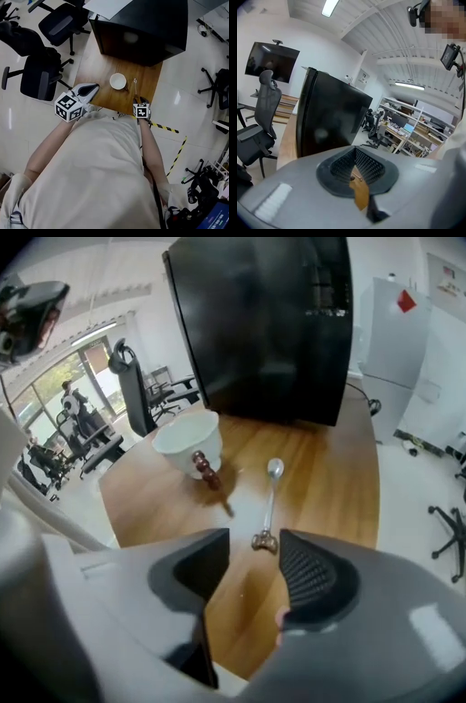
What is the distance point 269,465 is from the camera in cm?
20.5

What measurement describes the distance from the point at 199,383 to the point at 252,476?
311mm

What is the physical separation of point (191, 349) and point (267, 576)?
0.459 metres

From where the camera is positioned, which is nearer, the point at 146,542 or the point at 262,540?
the point at 262,540

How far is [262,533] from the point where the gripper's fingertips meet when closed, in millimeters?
56

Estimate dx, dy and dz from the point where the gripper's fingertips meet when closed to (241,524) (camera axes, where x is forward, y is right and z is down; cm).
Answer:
(6.0, 0.0, 2.1)

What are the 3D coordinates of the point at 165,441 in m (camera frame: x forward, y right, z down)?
(0.207, -0.108, -0.044)

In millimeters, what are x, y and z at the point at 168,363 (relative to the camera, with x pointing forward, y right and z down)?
(2668, -1642, -2495)

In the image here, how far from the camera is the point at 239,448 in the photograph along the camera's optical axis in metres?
0.266

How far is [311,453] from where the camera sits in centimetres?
21.3

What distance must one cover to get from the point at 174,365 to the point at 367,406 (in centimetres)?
365.6

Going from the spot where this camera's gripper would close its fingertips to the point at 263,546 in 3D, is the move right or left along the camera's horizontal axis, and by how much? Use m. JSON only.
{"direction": "right", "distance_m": 0.024}

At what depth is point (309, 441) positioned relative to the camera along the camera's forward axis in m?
0.234

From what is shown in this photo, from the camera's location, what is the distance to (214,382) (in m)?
0.308

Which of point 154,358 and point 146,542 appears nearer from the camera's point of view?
point 146,542

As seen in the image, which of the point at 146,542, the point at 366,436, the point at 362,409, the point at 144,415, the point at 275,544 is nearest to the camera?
the point at 275,544

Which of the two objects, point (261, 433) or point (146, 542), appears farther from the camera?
point (261, 433)

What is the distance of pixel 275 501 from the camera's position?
0.580ft

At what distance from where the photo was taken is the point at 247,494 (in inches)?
7.68

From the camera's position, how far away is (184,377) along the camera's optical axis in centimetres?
269.4

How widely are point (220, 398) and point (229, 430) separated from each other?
0.336 feet

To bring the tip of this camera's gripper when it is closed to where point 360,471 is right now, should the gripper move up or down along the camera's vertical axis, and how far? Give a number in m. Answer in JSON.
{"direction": "up", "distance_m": 0.044}

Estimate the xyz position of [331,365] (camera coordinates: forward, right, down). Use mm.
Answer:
(140, 144, -160)

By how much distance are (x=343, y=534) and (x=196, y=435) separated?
0.264 metres

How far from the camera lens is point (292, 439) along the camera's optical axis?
247 millimetres

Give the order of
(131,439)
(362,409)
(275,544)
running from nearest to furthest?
(275,544)
(362,409)
(131,439)

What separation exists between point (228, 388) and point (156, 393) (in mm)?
2534
